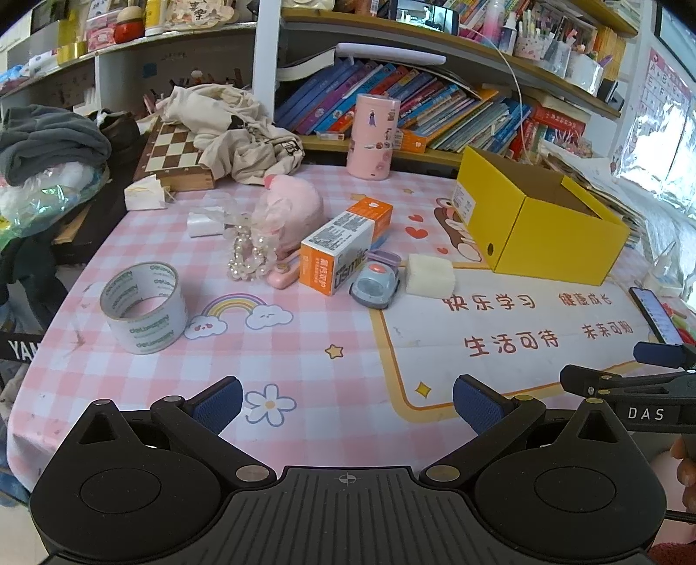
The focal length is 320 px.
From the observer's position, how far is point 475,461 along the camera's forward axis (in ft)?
0.208

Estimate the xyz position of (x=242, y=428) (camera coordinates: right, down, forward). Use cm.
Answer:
(-8.0, 9.5, 22.2)

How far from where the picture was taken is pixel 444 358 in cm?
29.7

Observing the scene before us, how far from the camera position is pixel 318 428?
0.232 meters

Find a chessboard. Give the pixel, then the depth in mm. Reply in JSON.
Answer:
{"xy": [174, 152], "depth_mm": 466}

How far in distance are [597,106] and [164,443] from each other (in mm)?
1056

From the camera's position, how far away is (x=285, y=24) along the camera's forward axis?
0.506m

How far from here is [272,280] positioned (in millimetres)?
332

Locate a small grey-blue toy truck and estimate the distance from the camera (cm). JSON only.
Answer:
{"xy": [376, 284], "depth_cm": 31.4}

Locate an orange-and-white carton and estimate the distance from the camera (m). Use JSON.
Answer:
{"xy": [344, 247], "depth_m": 0.319}

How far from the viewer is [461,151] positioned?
2.383 feet

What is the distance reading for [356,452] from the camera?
0.221 metres

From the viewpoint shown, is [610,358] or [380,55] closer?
[610,358]

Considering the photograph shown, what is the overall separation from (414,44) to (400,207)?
0.447m

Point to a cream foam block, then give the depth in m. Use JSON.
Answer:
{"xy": [430, 269], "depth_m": 0.349}

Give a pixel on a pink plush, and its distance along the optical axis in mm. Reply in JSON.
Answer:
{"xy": [296, 210], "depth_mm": 356}

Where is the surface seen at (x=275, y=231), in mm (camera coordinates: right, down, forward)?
(-80, -75, 340)

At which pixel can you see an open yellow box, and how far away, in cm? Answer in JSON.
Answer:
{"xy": [561, 243], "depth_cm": 38.0}

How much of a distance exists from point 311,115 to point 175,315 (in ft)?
1.870

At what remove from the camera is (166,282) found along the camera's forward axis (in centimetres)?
29.3

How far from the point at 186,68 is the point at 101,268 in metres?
0.695

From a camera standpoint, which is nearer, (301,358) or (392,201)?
(301,358)
